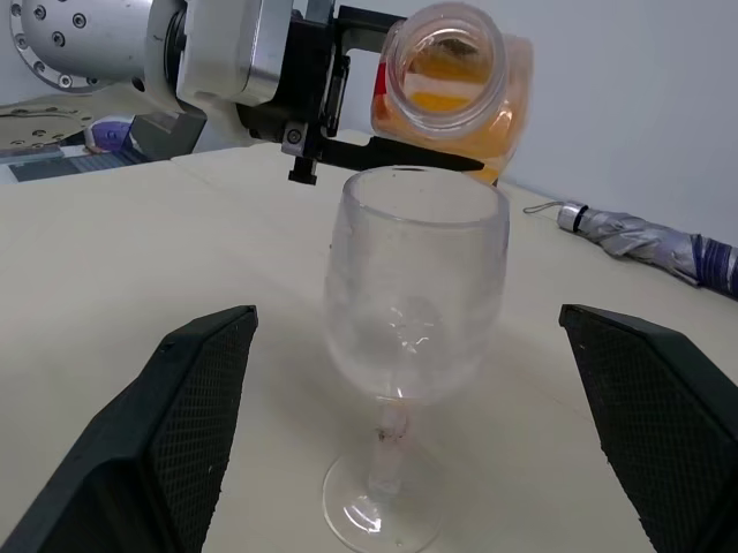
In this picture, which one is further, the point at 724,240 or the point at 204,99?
the point at 724,240

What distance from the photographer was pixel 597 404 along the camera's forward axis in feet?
0.291

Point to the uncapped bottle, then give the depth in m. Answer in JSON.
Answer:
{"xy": [456, 85], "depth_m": 0.152}

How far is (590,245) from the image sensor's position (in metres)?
0.512

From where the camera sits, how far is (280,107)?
0.178 m

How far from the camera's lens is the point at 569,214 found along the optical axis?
529 millimetres

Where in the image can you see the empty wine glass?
(409, 298)

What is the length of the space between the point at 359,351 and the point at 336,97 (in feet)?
0.350

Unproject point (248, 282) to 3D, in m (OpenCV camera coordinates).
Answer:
(-0.099, 0.004, 0.395)

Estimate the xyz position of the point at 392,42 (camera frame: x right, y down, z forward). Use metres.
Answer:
(0.010, -0.078, 0.150)

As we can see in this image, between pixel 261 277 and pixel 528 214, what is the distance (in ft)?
1.156

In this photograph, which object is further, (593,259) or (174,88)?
(593,259)

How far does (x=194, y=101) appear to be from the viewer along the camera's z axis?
0.520ft

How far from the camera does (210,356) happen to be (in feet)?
0.250

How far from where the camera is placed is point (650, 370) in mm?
73

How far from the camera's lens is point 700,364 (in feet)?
0.230

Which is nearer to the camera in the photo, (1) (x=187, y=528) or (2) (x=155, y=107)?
(1) (x=187, y=528)

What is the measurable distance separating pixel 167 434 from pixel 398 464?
0.190 m

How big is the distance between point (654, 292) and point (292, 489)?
390 millimetres
